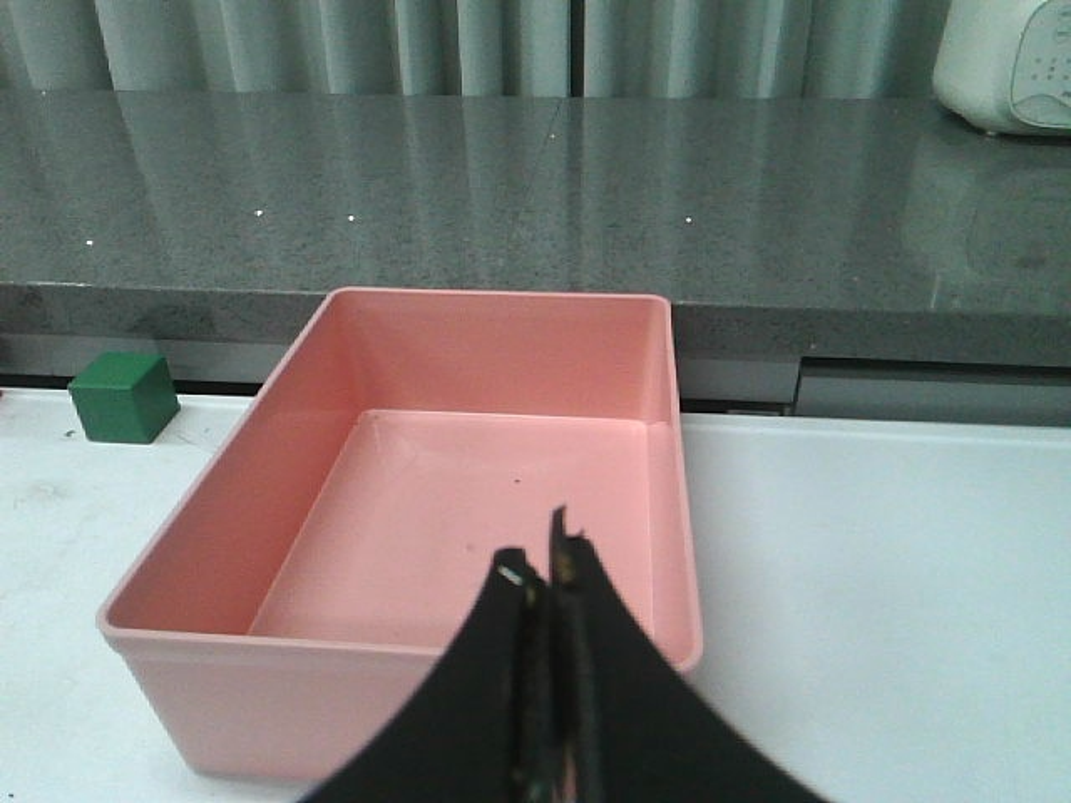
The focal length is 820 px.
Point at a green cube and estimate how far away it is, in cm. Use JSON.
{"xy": [124, 397], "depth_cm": 58.4}
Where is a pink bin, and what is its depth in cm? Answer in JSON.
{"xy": [419, 434], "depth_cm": 60.1}
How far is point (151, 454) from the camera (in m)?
0.595
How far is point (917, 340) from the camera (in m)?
0.575
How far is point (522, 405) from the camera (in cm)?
61.6
